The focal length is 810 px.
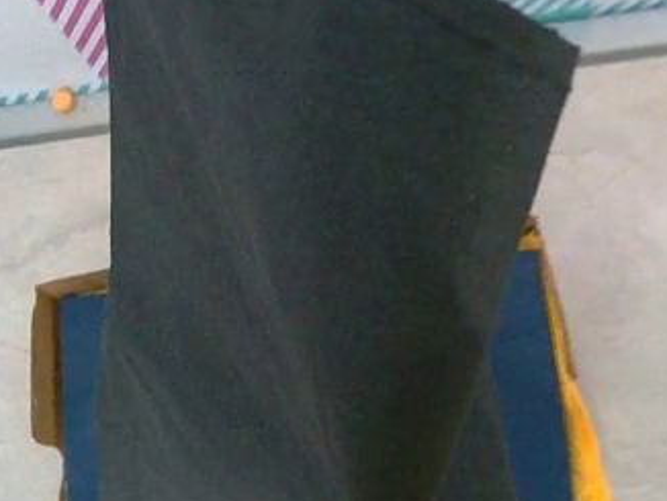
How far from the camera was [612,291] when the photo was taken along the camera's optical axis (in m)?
0.343

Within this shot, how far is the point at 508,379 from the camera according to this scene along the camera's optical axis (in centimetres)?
30.3

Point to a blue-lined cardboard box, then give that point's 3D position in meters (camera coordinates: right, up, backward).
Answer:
(539,426), at (0.077, -0.066, -0.296)

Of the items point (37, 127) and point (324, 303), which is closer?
point (324, 303)

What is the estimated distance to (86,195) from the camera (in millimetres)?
417

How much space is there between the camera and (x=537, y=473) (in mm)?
292

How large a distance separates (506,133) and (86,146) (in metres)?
0.398

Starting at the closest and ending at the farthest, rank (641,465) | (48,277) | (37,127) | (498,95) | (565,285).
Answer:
(498,95), (641,465), (565,285), (48,277), (37,127)

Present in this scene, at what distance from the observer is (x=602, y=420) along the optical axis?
0.325 m

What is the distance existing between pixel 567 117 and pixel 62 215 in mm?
254

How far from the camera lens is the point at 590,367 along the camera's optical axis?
0.334m

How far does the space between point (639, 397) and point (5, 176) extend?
1.087 feet

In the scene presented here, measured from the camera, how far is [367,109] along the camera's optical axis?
66 mm

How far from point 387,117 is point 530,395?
253 mm

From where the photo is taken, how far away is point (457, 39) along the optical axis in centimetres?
6.0

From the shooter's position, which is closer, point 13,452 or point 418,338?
point 418,338

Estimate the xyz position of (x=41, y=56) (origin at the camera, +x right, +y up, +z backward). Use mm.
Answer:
(-152, 101, -431)

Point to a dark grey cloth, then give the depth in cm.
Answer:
(326, 244), 7.0 cm

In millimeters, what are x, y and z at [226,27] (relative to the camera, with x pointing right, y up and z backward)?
(-10, 21, -77)
